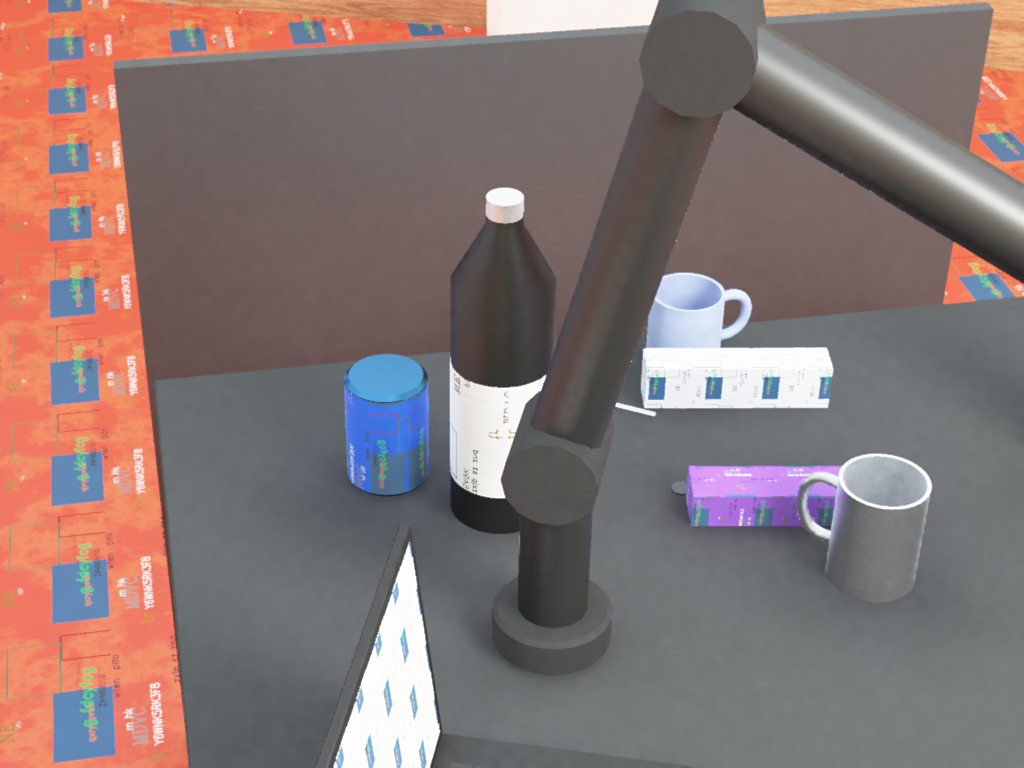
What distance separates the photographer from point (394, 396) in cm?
163.1

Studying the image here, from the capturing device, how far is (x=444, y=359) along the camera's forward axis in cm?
187.9

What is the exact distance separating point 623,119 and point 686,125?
2.759 feet

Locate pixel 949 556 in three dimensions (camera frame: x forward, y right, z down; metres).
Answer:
(1.636, 0.381, 0.150)

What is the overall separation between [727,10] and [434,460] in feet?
2.18

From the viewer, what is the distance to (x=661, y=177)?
125.7 cm

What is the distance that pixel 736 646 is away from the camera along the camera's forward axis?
153.4cm

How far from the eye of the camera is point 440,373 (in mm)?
1858

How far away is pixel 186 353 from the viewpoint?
211.8 centimetres

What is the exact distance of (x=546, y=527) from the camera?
1.44 m

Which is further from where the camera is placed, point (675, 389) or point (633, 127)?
point (675, 389)

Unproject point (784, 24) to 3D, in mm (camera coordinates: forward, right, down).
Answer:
(2041, 296, -390)

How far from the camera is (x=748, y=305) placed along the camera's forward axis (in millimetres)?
1878

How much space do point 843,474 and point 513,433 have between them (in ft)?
0.91

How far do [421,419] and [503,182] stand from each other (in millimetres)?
494

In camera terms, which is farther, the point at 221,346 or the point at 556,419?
the point at 221,346

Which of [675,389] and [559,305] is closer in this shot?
[675,389]
